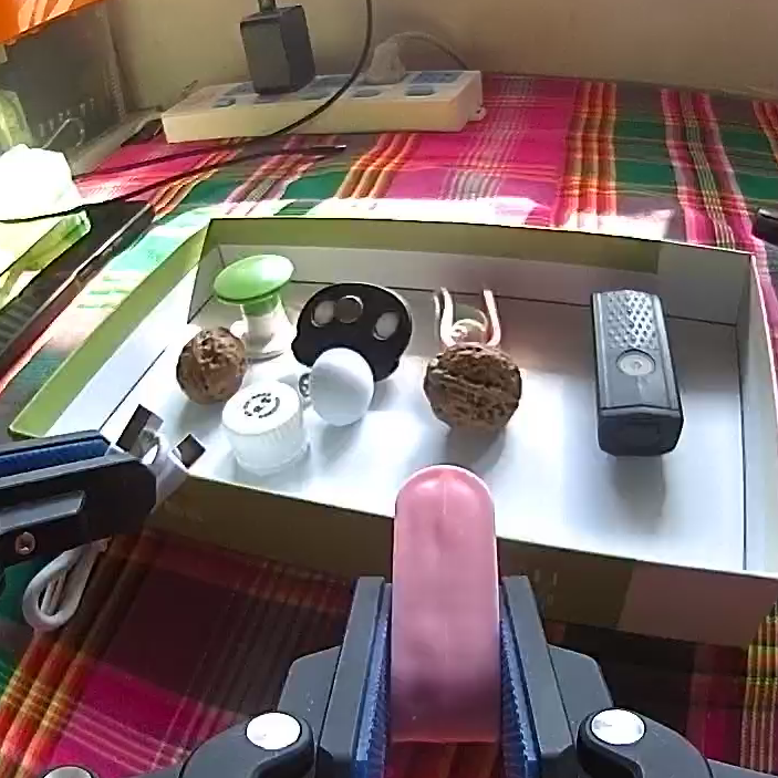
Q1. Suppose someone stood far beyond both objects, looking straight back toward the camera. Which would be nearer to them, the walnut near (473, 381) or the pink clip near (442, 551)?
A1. The walnut.

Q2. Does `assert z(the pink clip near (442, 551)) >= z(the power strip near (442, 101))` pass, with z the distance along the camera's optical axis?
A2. No.

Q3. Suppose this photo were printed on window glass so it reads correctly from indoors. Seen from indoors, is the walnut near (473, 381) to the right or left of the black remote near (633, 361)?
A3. Left.

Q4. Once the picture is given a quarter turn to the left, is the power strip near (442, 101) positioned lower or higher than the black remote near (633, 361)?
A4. Lower.

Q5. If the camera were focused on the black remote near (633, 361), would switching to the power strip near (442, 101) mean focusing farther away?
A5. Yes.

